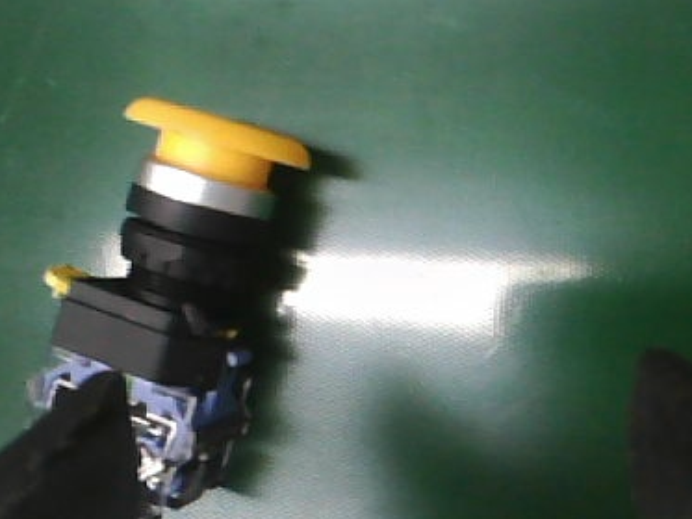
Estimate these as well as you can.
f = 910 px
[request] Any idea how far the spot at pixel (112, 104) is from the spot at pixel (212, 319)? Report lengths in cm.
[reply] Looks like 6.7 centimetres.
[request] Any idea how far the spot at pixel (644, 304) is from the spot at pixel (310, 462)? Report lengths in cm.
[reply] Looks like 7.8 centimetres.
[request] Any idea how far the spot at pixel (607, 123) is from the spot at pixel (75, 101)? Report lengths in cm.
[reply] Looks like 12.7 centimetres.
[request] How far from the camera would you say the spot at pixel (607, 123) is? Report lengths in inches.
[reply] That's 7.5 inches.
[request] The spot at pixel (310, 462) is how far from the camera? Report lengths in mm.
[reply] Around 202 millimetres.
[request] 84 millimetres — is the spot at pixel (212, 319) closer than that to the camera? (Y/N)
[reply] N
